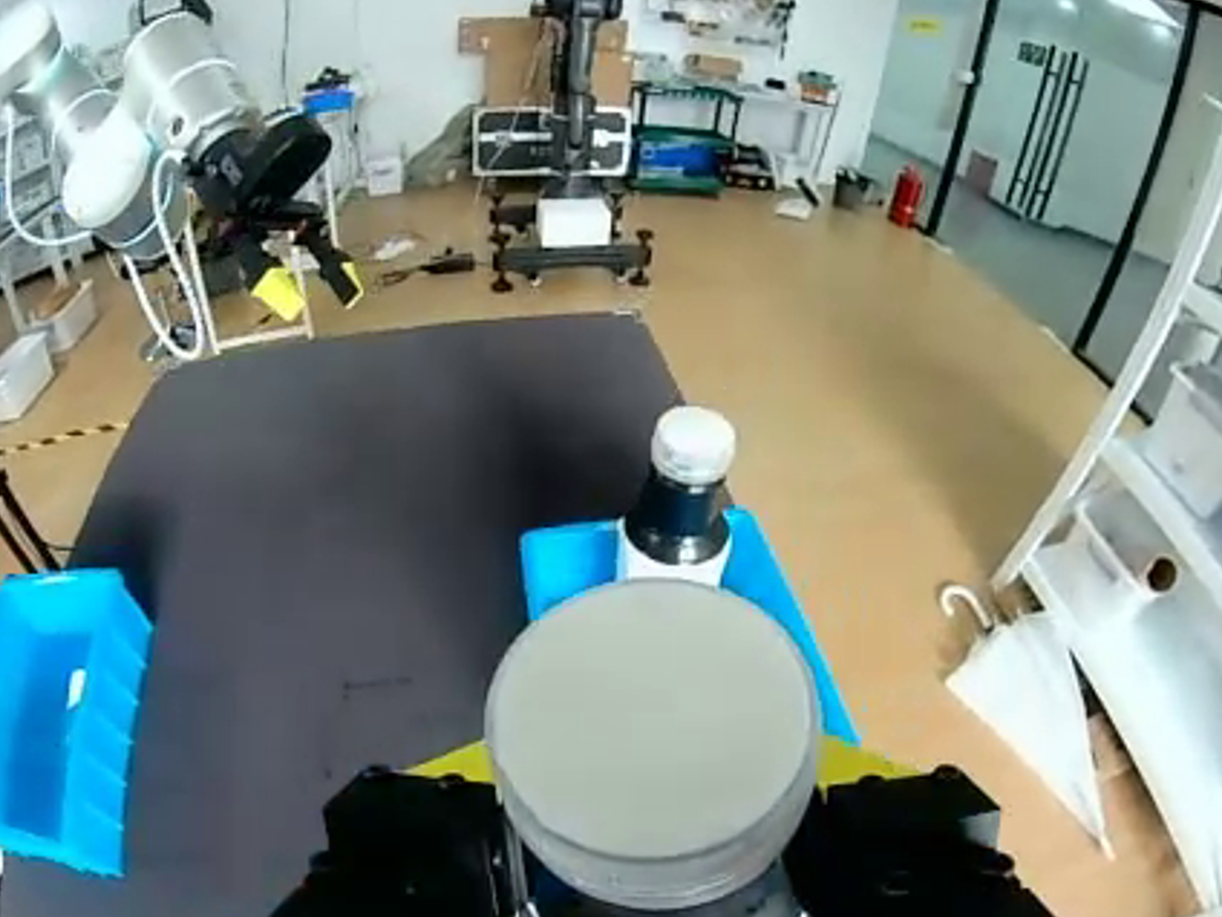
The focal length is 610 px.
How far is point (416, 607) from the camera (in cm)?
43.0
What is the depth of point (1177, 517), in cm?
96.4
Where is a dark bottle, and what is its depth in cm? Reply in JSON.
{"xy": [675, 534], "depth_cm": 32.1}
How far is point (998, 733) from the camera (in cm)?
125.7
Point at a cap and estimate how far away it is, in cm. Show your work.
Location: (696, 439)
Edges: (652, 446), (733, 446)
Span in pixels = 733 - 652 = 81 px
Physical span ≈ 3.9 cm
Depth = focal length · physical span / span in pixels = 610 · 3.9 / 81 = 29.4 cm
